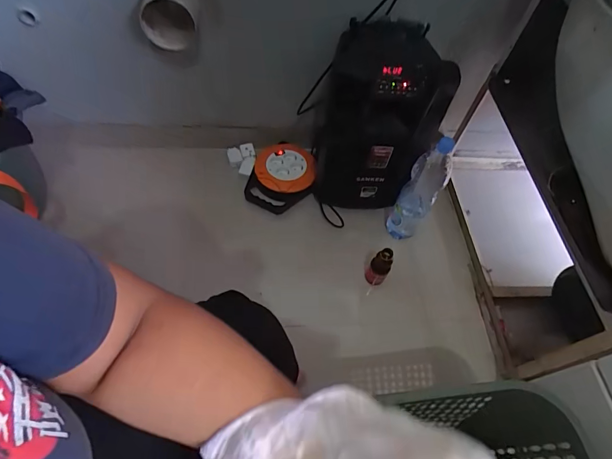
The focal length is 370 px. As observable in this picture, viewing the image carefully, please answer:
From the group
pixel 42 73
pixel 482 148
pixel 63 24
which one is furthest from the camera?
pixel 482 148

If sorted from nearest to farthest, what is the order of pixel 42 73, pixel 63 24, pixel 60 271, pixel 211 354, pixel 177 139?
pixel 60 271 → pixel 211 354 → pixel 63 24 → pixel 42 73 → pixel 177 139

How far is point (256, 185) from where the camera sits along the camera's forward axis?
3.753 feet

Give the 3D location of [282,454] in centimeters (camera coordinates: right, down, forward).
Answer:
(-1.7, 16.9, 27.7)

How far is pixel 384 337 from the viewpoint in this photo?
3.248ft

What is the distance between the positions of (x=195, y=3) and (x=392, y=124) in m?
0.564

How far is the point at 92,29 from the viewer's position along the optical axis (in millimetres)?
858

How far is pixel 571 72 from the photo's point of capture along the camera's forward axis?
78.2cm

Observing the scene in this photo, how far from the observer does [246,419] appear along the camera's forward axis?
0.931 feet

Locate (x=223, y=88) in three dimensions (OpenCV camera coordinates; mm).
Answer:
(-233, -401, 1049)

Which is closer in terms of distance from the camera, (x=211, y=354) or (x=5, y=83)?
(x=211, y=354)

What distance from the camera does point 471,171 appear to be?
1484mm

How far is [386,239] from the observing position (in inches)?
45.16

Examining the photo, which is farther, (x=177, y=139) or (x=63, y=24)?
(x=177, y=139)

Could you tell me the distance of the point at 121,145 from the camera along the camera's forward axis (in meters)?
1.139

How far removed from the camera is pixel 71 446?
23.9 cm

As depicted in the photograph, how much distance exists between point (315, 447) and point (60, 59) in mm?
1115

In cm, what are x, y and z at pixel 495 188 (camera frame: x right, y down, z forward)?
(73.6, -16.1, 143.7)

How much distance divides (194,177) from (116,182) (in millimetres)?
254

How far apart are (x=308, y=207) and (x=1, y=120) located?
783mm

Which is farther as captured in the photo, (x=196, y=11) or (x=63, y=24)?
(x=63, y=24)

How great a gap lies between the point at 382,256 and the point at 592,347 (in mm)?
456

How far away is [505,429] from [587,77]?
2.329ft
